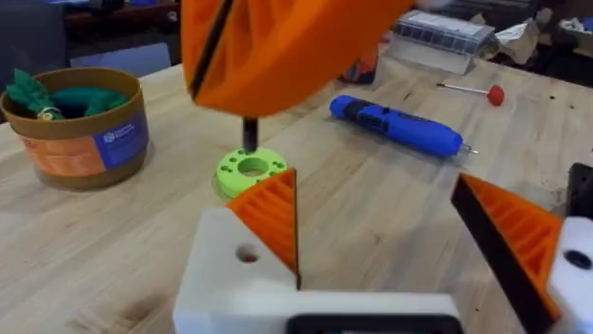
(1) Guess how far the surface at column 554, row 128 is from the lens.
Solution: 61.0 centimetres
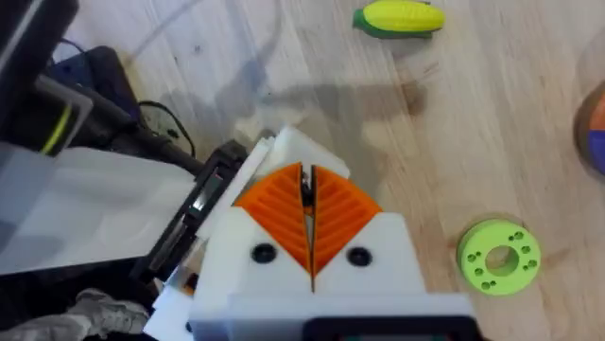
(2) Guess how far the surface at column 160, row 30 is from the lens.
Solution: 37.6 centimetres
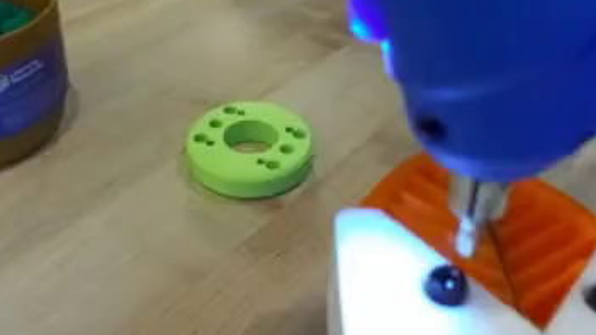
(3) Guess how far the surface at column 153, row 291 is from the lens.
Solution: 35.1 centimetres
